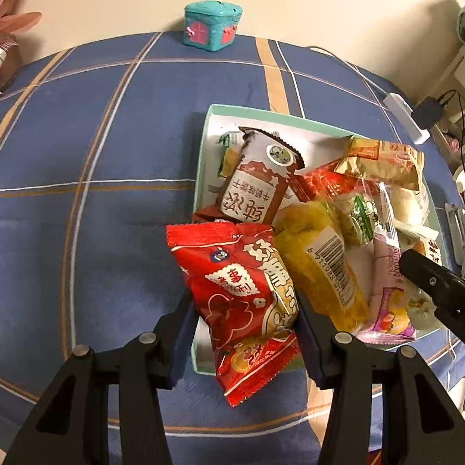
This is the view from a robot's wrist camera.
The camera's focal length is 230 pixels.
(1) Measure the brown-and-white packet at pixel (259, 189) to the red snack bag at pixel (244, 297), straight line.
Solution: That's roughly 0.086m.
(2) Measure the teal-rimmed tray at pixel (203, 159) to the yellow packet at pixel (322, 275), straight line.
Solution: That's roughly 0.129m.
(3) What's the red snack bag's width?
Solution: Approximately 0.045m.
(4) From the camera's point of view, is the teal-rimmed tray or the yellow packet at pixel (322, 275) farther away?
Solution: It's the teal-rimmed tray.
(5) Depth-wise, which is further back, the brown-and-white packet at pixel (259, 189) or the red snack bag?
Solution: The brown-and-white packet.
